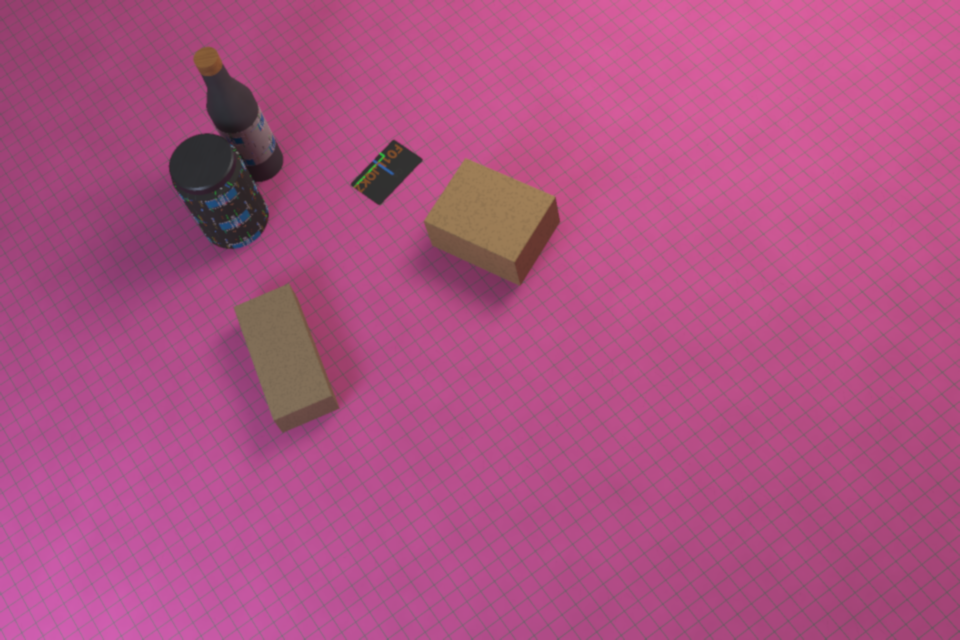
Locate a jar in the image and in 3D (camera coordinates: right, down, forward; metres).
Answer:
(218, 190), at (-0.313, -0.155, 1.664)

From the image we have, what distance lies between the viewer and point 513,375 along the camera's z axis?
64.84 inches

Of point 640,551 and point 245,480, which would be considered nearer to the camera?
point 640,551

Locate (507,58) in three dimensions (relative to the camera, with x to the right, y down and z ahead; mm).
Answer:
(37, -348, 1849)

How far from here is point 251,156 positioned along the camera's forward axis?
5.794 ft

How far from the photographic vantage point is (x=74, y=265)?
1.805 m

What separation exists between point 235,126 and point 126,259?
24.2 cm

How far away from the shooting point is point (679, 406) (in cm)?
160.0

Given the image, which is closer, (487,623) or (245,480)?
(487,623)

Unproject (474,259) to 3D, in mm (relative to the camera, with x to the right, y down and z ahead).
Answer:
(-7, -74, 1703)

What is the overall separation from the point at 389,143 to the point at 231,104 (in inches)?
9.01

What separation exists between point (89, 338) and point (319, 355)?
0.997 ft

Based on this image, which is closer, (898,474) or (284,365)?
(898,474)

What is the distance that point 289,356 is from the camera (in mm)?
1655

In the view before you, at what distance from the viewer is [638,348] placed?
163.9 centimetres

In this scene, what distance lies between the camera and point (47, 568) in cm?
162.5

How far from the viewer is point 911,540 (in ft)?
4.903

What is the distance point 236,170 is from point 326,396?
29.6cm
